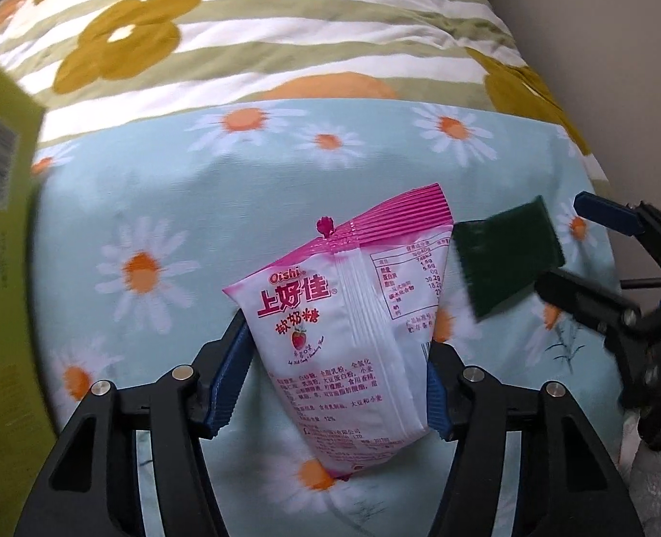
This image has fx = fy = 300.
Compare the depth of point 211,243 and point 575,313; which is closer to the camera?
A. point 575,313
B. point 211,243
A
Is point 203,123 out past 10cm from the camera?
A. Yes
B. No
A
am i right that point 492,244 is further from camera than point 261,323
A. No
B. Yes
B
